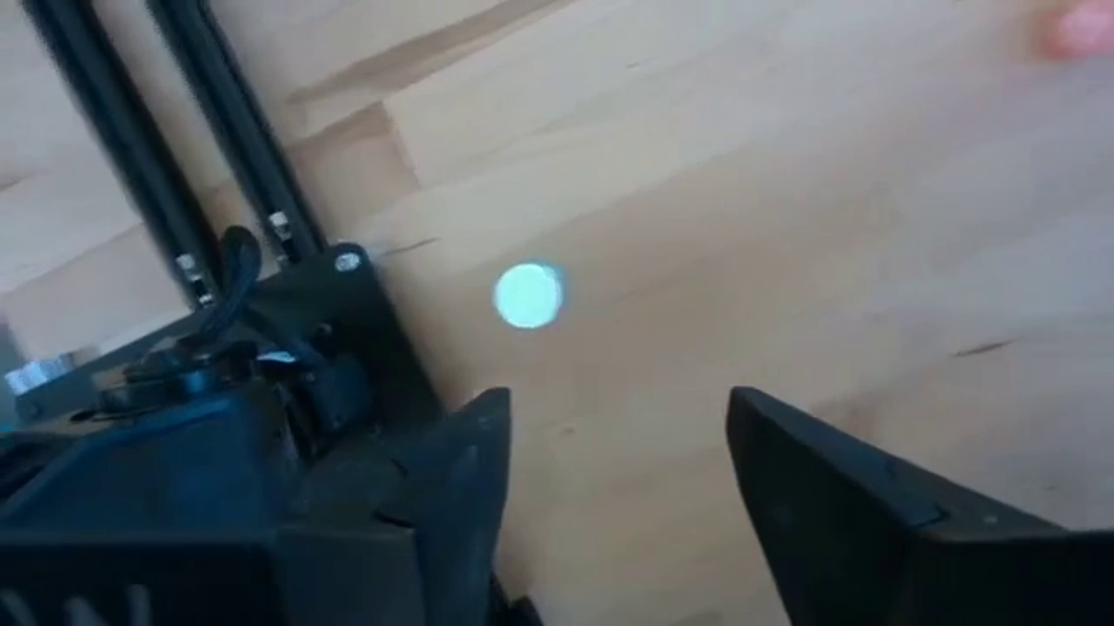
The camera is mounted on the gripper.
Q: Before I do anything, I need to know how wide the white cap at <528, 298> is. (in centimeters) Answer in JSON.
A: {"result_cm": 3.0}
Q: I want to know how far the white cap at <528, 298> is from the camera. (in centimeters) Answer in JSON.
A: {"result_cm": 23.5}
